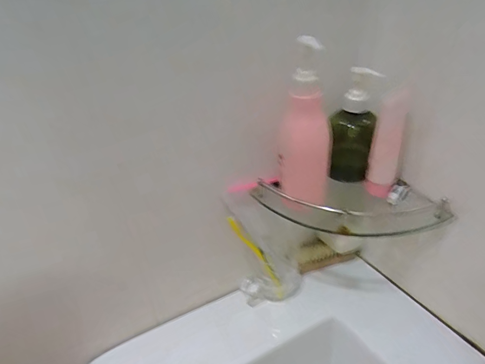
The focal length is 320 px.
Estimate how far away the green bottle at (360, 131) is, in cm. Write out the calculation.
Opposite edges: (363, 67), (339, 182)
Actual size ≈ 16.6 cm
Size in the image = √((363 - 339)² + (182 - 67)²) = 117 px
Depth = focal length × actual size / size in the image = 320 × 16.6 / 117 = 45.4 cm
